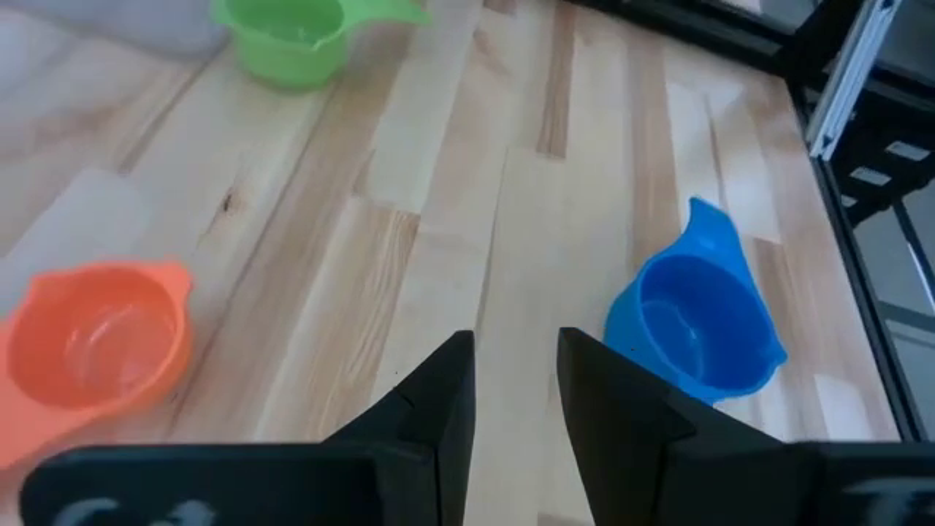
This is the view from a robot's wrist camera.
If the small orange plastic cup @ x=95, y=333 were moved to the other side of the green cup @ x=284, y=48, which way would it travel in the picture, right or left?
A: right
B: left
A: right
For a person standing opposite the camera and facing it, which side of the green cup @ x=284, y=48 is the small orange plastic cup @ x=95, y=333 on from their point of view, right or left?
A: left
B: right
B: right
